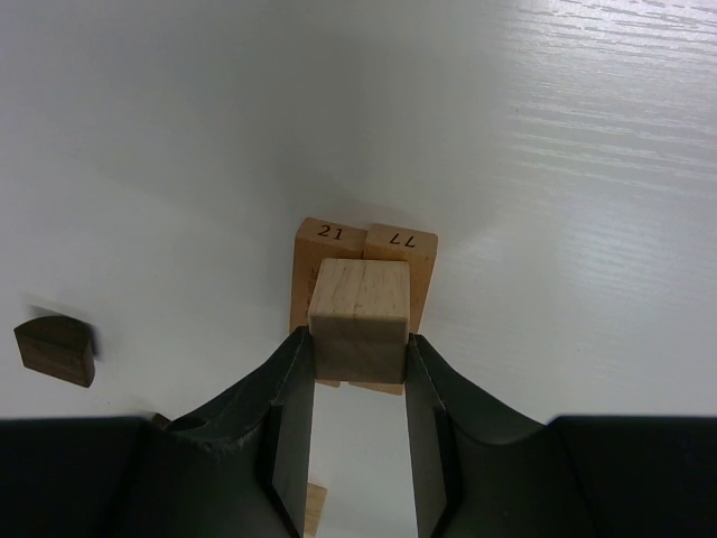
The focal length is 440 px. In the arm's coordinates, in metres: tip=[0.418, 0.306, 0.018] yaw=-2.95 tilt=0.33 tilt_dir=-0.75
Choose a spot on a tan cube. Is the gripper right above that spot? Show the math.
Tan cube: pixel (360, 311)
Spot straight below the gripper: (358, 338)
Offset right in the image ~ 0.003 m
Offset up in the image ~ 0.020 m
Image right, in the arm's axes = (cos(yaw), sin(yaw)) = (cos(-2.95), sin(-2.95)) = (-0.982, -0.190)
Image up, in the arm's axes = (-sin(yaw), cos(yaw)) = (0.190, -0.982)
Move = offset right * image right + offset up * image up = 0.003 * (-0.982, -0.190) + 0.020 * (0.190, -0.982) = (0.001, -0.020) m
New position = tip + move = (0.418, 0.306) + (0.001, -0.020) = (0.419, 0.286) m
Length of the move = sqrt(0.001**2 + (-0.020)**2) = 0.02002 m
Lined up (within 0.02 m)? 0.02002 >= 0.02, so no
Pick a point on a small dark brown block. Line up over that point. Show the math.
Small dark brown block: pixel (53, 342)
Spot straight below the gripper: (358, 338)
Offset right in the image ~ -0.156 m
Offset up in the image ~ -0.045 m
Image right, in the arm's axes = (cos(yaw), sin(yaw)) = (cos(-2.95), sin(-2.95)) = (-0.982, -0.190)
Image up, in the arm's axes = (-sin(yaw), cos(yaw)) = (0.190, -0.982)
Move = offset right * image right + offset up * image up = -0.156 * (-0.982, -0.190) + (-0.045) * (0.190, -0.982) = (0.145, 0.074) m
New position = tip + move = (0.418, 0.306) + (0.145, 0.074) = (0.563, 0.380) m
Length of the move = sqrt(0.145**2 + 0.074**2) = 0.163 m
Lined up before the move (within 0.02 m)? 0.163 >= 0.02, so no
